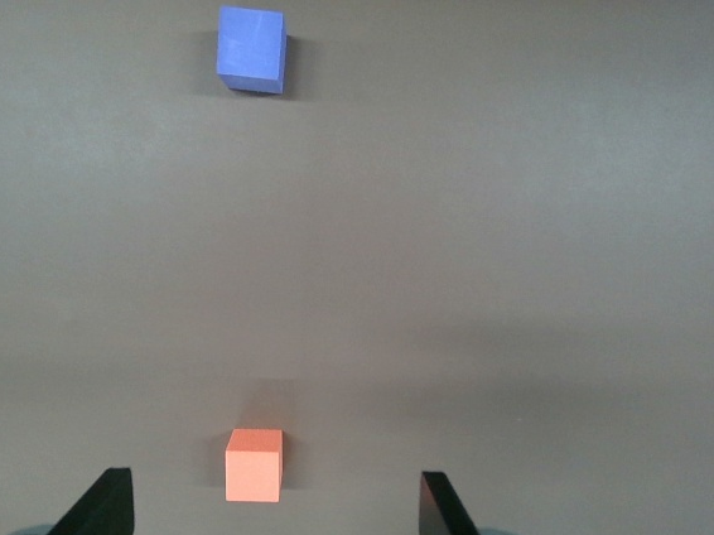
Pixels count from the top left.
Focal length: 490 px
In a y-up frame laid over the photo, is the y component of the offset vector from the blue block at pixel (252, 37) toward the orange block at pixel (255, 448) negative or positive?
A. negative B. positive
A
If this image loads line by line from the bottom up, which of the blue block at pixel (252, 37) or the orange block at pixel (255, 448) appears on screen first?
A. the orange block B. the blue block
A
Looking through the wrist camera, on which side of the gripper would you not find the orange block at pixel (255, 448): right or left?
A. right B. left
A
